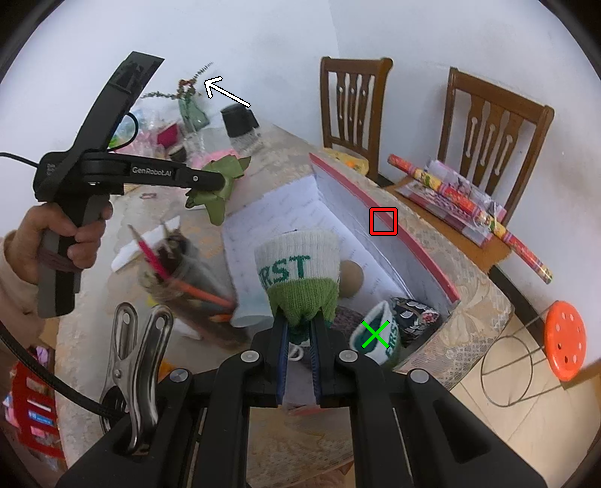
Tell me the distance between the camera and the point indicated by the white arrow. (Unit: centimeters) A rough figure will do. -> Depth: 88 centimeters.
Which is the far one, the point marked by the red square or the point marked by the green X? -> Farther: the point marked by the red square
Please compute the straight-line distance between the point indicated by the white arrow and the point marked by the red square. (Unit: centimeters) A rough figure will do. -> roughly 122 centimeters
